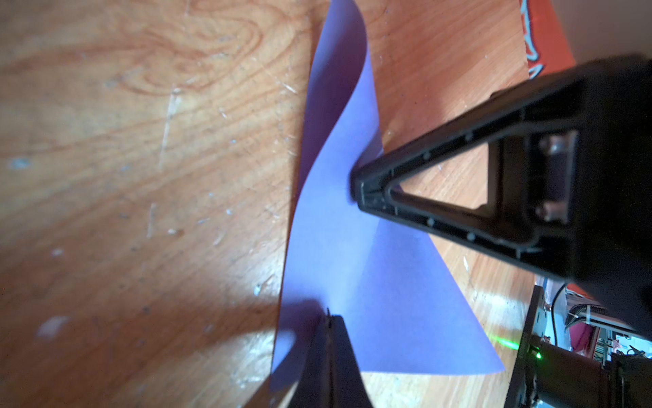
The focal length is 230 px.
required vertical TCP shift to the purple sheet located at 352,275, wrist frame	1.0 centimetres up
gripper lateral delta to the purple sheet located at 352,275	1.2 centimetres to the right
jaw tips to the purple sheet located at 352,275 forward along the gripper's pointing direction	1.7 centimetres
